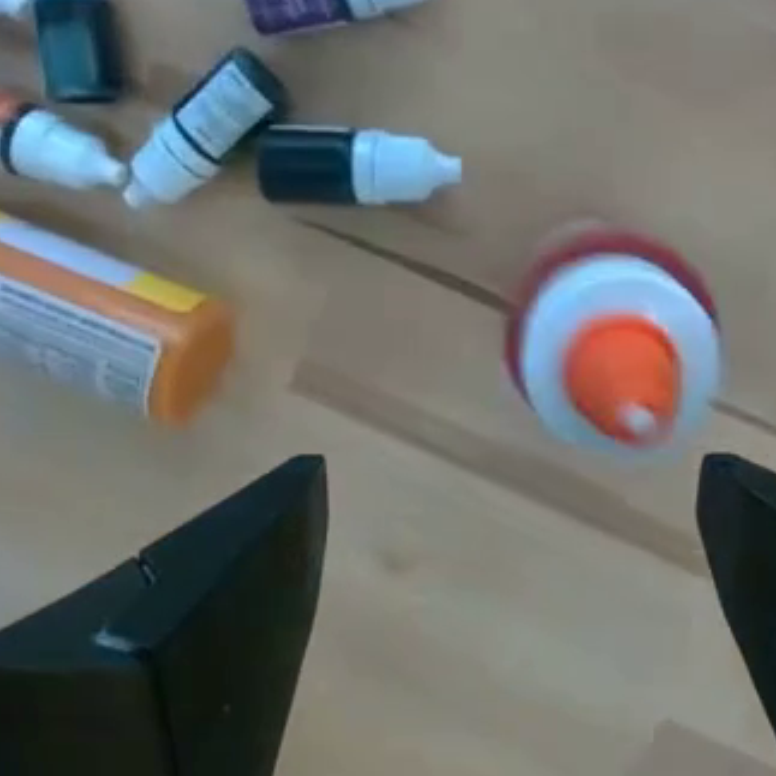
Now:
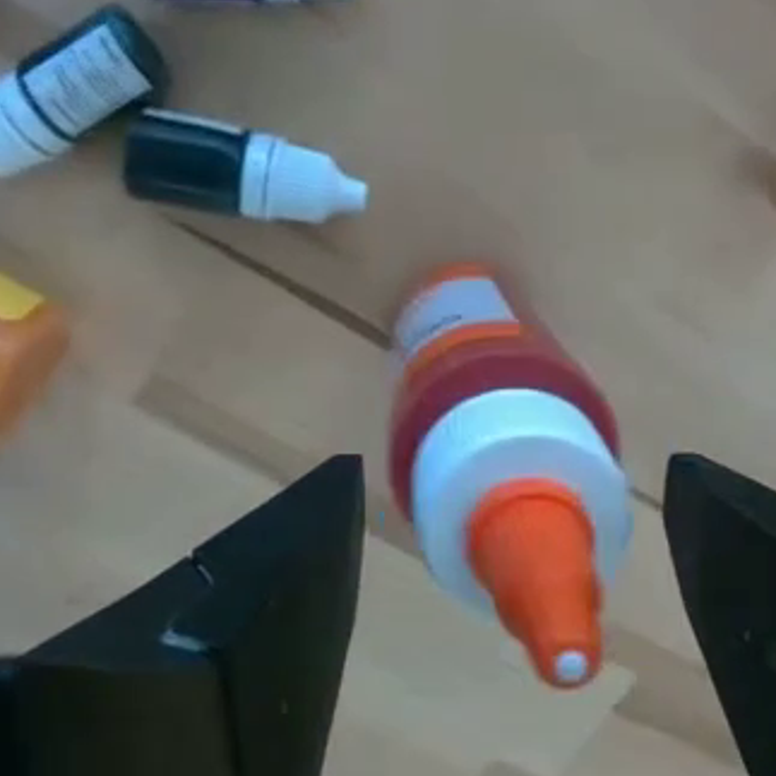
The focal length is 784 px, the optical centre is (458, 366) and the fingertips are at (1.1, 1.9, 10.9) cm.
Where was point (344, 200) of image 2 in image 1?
[442, 176]
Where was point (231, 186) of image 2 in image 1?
[345, 178]
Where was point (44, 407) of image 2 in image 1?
[221, 393]
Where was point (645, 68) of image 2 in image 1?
[708, 10]
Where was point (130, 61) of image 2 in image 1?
[254, 87]
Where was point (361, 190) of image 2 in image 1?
[456, 165]
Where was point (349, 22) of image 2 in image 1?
[429, 24]
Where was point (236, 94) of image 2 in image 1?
[347, 104]
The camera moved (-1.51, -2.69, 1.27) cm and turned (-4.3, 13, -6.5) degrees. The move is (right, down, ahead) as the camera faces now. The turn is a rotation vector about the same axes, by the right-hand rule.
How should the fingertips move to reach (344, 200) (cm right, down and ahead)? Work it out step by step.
In image 1: (442, 176)
Lens distortion: small
With the camera's turn undone = (442, 176) rotated by (4.3, -13, 6.5) degrees = (285, 95)
Disparity in y = 95 − 200 = -105 px
Pixels from centre = 95 − 366 = -271 px
Depth = (focal length × move down − pixels from centre × move ahead) ÷ disparity = (784 × (-2.69) − (-271) × 1.27) ÷ (-105) = (-2108.96 − (-344.17)) ÷ (-105) = -1764.79 ÷ (-105) = 16.8 cm
Right of the camera = (x − centre x) × depth ÷ focal length = (344 − 458) × 16.8 ÷ 784 = -2.4 cm
Down from the camera = (y − centre y) × depth ÷ focal length = (200 − 366) × 16.8 ÷ 784 = -3.6 cm
From the fingertips = (right, down, depth) − fingertips = (-2.4, -3.6, 16.8) − (1.1, 1.9, 10.9) = (-3.5, -5.5, 5.9) cm
Would the fingertips close on that exact spot? no
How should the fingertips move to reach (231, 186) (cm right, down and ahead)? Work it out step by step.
In image 1: (345, 178)
Lens distortion: small
With the camera's turn undone = (345, 178) rotated by (4.3, -13, 6.5) degrees = (177, 78)
Disparity in y = 78 − 186 = -108 px
Pixels from centre = 78 − 366 = -288 px
Depth = (focal length × move down − pixels from centre × move ahead) ÷ disparity = (784 × (-2.69) − (-288) × 1.27) ÷ (-108) = (-2108.96 − (-365.76)) ÷ (-108) = -1743.2 ÷ (-108) = 16.1 cm
Right of the camera = (x − centre x) × depth ÷ focal length = (231 − 458) × 16.1 ÷ 784 = -4.7 cm
Down from the camera = (y − centre y) × depth ÷ focal length = (186 − 366) × 16.1 ÷ 784 = -3.7 cm
From the fingertips = (right, down, depth) − fingertips = (-4.7, -3.7, 16.1) − (1.1, 1.9, 10.9) = (-5.8, -5.6, 5.2) cm
Would the fingertips close on that exact spot? no
